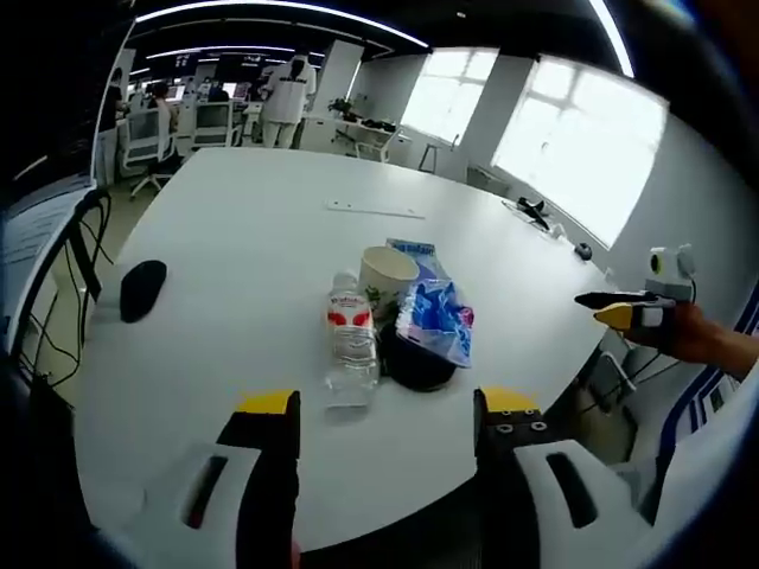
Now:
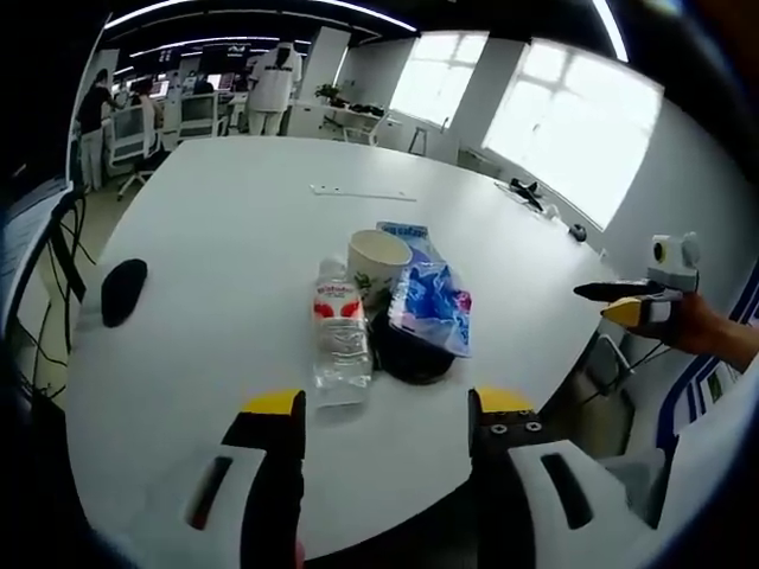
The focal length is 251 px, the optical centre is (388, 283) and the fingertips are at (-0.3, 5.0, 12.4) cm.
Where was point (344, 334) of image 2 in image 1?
[355, 340]
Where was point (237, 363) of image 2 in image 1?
[251, 364]
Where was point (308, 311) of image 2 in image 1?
[322, 318]
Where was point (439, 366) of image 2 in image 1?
[442, 375]
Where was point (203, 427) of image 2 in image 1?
[213, 423]
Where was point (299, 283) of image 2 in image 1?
[313, 293]
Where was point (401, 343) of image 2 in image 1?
[407, 352]
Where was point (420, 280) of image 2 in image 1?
[426, 295]
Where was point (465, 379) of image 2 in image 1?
[465, 388]
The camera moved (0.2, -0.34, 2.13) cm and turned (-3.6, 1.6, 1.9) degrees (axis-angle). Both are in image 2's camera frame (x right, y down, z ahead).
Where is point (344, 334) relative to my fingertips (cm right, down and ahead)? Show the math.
Match in image 1: (355, 340)
Lens distortion: small
Without the rotation = (355, 340) rotated by (3.6, -1.6, -1.9) degrees = (350, 325)
Shift in y = 325 − 334 = -9 px, too small to triangulate
Depth by eye ≈ 22.0 cm
Right of the camera = (x − centre x) × depth ÷ focal length = (344 − 388) × 22.0 ÷ 251 = -3.9 cm
Down from the camera = (y − centre y) × depth ÷ focal length = (334 − 283) × 22.0 ÷ 251 = 4.5 cm
Offset = (right, down, depth) − fingertips = (-3.9, 4.5, 22.0) − (-0.3, 5.0, 12.4) = (-3.6, -0.5, 9.6) cm
Is that point where the fingertips would close? no
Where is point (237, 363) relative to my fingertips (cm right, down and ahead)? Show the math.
Match in image 1: (251, 364)
Lens distortion: too large to triangulate
Depth by eye ≈ 20.6 cm
Right of the camera ≈ -14.8 cm
Down from the camera ≈ 7.9 cm
Offset = (right, down, depth) − fingertips = (-14.8, 7.9, 20.6) − (-0.3, 5.0, 12.4) = (-14.5, 2.9, 8.2) cm
Is that point where the fingertips would close? no
